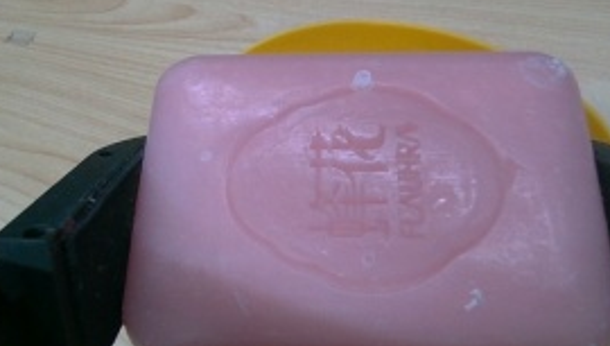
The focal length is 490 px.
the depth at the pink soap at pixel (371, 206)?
~7.5 centimeters.
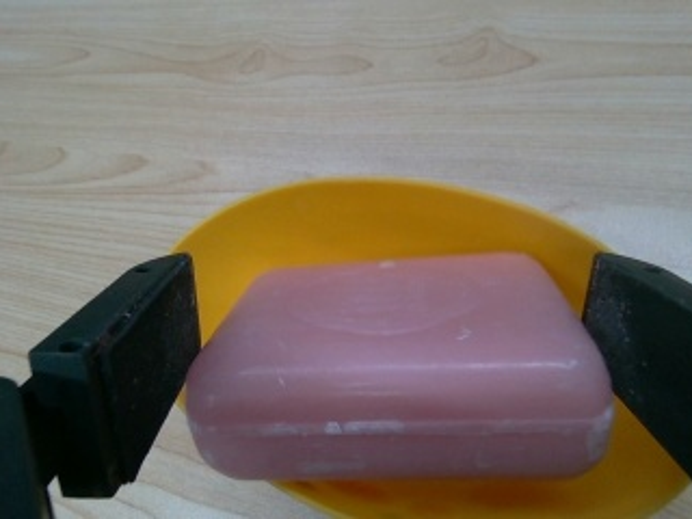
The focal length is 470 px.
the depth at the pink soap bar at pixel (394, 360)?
~7.5 centimeters.
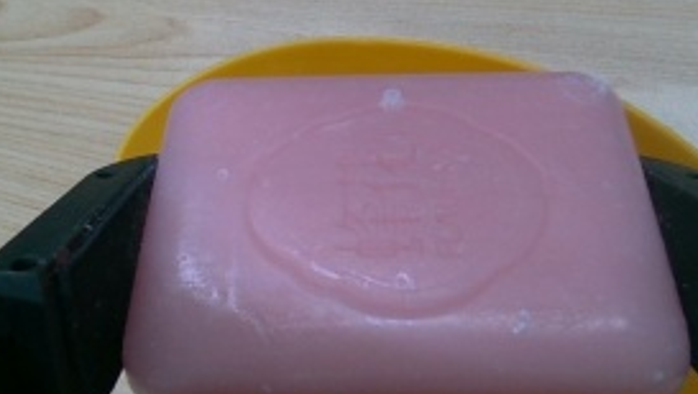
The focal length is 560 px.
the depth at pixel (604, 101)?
~8.4 centimeters.
